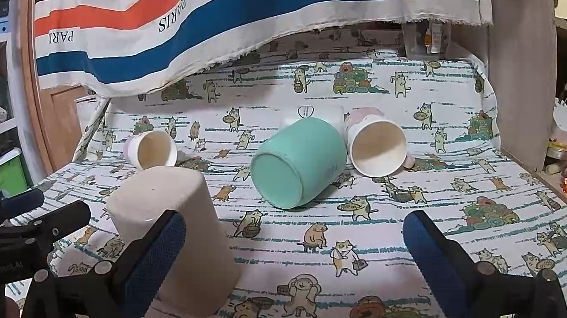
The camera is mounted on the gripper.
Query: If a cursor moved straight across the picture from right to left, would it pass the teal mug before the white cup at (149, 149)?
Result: yes
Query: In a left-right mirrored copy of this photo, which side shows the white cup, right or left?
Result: right
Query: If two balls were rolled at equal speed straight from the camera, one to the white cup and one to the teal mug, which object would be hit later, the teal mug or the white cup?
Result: the white cup
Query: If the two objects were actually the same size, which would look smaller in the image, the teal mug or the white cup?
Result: the white cup
